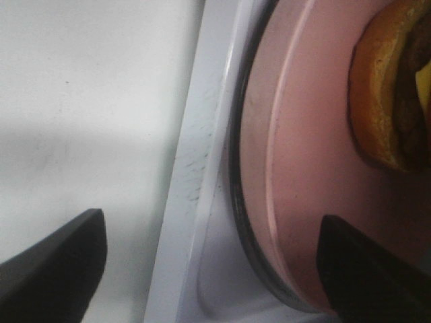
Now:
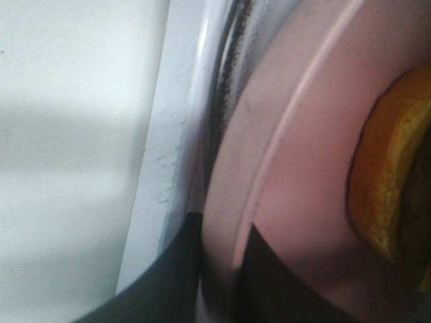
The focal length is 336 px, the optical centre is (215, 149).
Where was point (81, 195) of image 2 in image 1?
[124, 193]
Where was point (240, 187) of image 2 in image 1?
[265, 173]
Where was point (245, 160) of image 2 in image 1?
[268, 154]
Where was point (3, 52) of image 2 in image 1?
[67, 79]
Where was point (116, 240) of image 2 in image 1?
[151, 231]
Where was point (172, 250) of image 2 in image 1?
on the gripper
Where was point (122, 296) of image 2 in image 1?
on the gripper
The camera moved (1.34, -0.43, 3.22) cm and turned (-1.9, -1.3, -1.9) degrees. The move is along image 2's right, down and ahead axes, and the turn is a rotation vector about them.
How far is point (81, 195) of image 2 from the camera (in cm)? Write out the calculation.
In image 1: (124, 193)
Lens distortion: small
Without the rotation = (124, 193) rotated by (1.9, 1.3, 1.9) degrees = (131, 179)
Disparity in x = 131 - 81 = 50 px
Pixels from centre = 131 - 215 = -84 px
Depth = (focal length · move right - pixels from centre · move ahead) / disparity = (336 · 1.34 - (-84) · 3.22) / 50 = (450.24 - (-270.48)) / 50 = 720.72 / 50 = 14.4 cm
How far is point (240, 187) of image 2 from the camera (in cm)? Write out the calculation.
In image 1: (265, 173)
Lens distortion: small
Without the rotation = (265, 173) rotated by (1.9, 1.3, 1.9) degrees = (272, 164)
Disparity in x = 272 - 240 = 32 px
Pixels from centre = 272 - 215 = 57 px
Depth = (focal length · move right - pixels from centre · move ahead) / disparity = (336 · 1.34 - 57 · 3.22) / 32 = (450.24 - 183.54) / 32 = 266.7 / 32 = 8.3 cm
